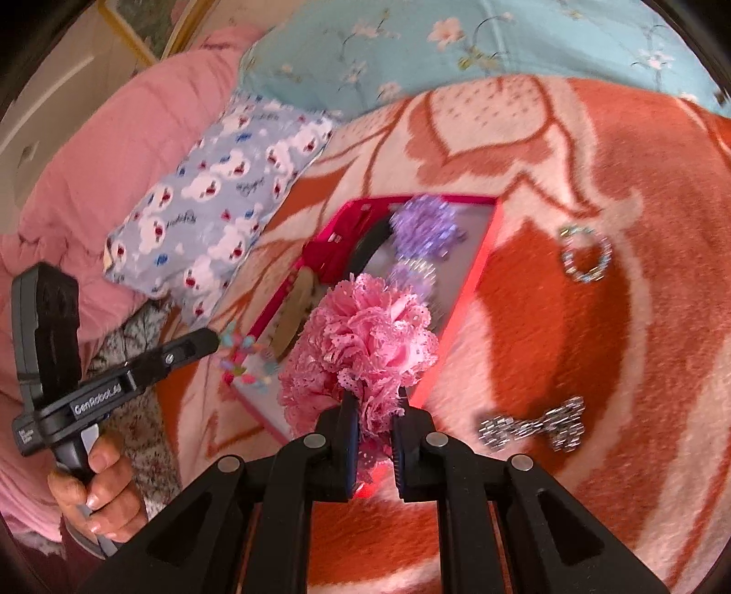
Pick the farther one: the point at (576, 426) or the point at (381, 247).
the point at (381, 247)
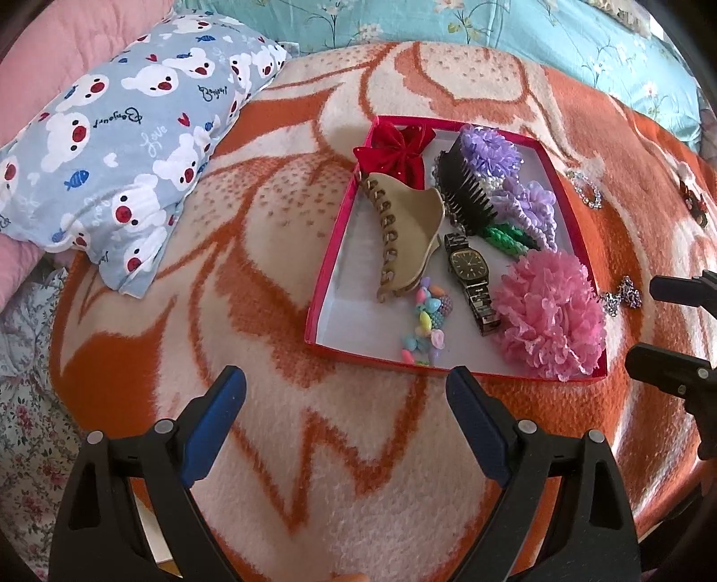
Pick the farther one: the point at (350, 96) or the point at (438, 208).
the point at (350, 96)
